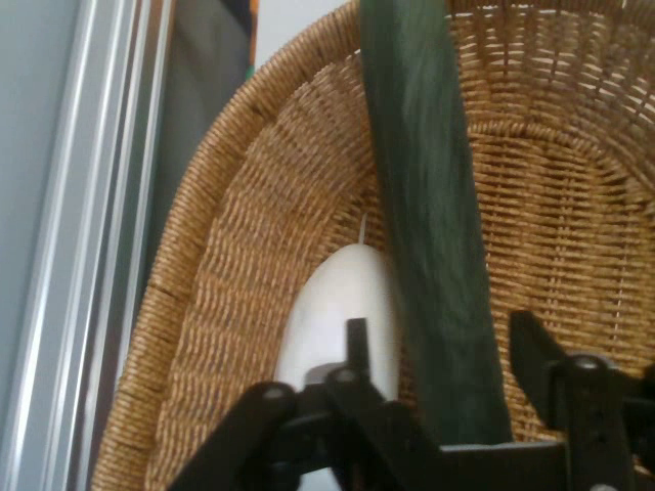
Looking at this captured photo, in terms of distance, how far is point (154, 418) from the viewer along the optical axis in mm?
278

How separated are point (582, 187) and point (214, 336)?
0.188 meters

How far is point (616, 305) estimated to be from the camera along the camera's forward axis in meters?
0.272

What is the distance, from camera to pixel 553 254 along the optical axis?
287 millimetres

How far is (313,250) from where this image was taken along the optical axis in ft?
1.057

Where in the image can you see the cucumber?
[425, 205]

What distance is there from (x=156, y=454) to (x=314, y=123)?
0.566 ft

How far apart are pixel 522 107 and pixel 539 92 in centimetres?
1.1

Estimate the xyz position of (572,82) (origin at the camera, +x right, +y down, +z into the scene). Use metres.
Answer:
(0.116, -0.077, 0.297)

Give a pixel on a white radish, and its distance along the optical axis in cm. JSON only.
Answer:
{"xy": [338, 308], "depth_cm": 26.7}

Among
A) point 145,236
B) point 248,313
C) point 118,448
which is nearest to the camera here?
point 118,448

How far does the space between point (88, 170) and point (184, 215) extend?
0.136m

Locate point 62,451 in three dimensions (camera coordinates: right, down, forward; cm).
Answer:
(-14.4, 11.2, 33.9)

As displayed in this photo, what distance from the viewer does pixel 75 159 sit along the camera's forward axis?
39.9cm

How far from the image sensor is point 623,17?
0.258 m

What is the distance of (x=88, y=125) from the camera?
1.326 ft

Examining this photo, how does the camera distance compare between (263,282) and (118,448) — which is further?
(263,282)

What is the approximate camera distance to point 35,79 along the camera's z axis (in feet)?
1.325
